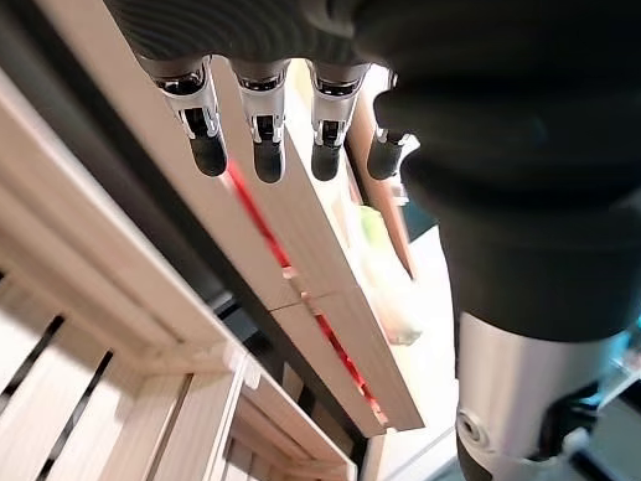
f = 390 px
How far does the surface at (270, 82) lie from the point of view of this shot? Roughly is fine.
I'd estimate 14 cm.
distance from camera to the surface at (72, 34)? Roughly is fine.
29 cm or so.
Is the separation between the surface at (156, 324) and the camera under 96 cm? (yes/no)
Yes
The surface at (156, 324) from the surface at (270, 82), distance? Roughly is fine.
Roughly 37 cm in a straight line.
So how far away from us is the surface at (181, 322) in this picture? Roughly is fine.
I'd say 43 cm.
